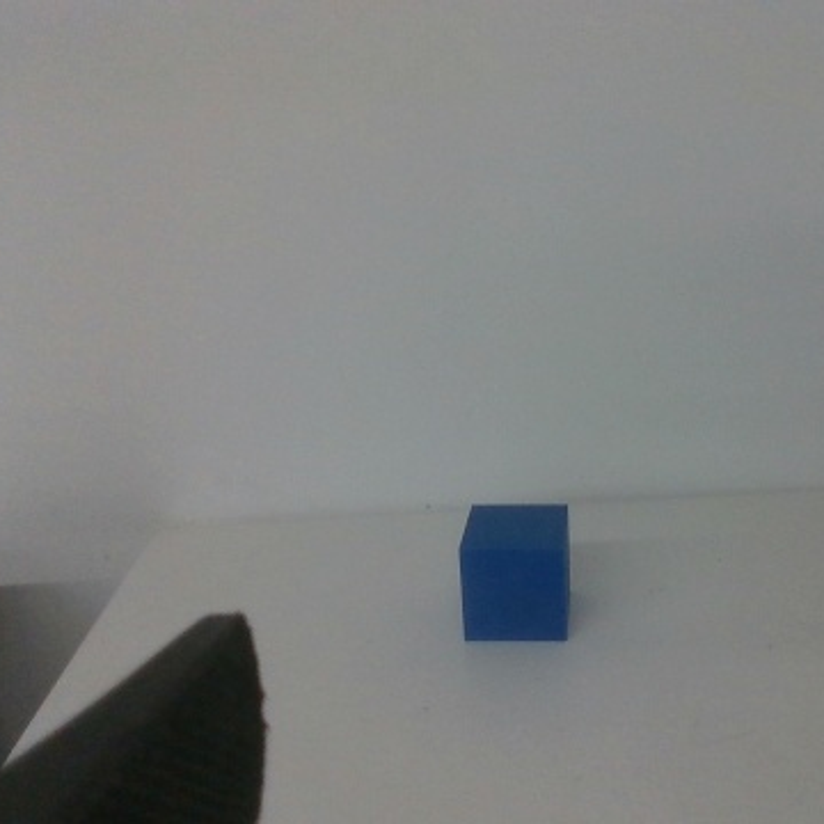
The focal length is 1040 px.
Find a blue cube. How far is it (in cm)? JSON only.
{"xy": [516, 536], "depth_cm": 50.8}
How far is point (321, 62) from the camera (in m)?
0.574
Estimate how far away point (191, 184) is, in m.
0.593
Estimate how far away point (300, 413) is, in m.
0.644
